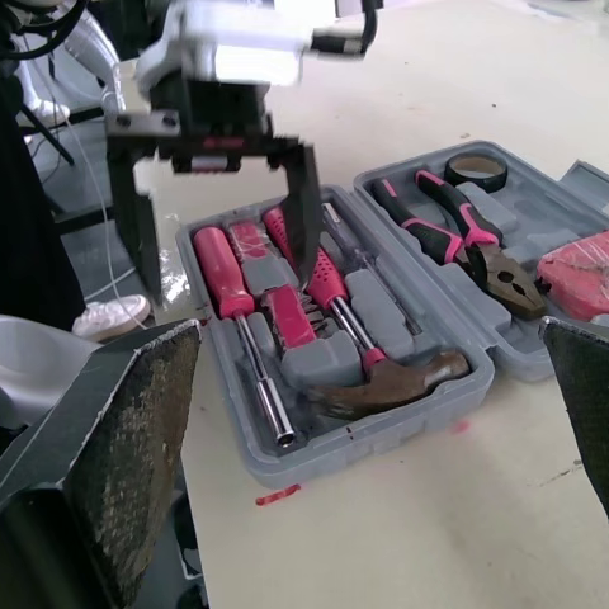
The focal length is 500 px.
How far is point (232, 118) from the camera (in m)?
0.23
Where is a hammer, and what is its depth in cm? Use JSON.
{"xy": [395, 386], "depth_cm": 22.4}
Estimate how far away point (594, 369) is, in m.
0.08
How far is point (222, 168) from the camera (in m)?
0.25
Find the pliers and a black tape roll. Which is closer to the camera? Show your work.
Pliers: at (473, 248), depth ≈ 28.7 cm
Black tape roll: at (482, 170), depth ≈ 34.7 cm
Comparison: 28.7 < 34.7
Answer: pliers
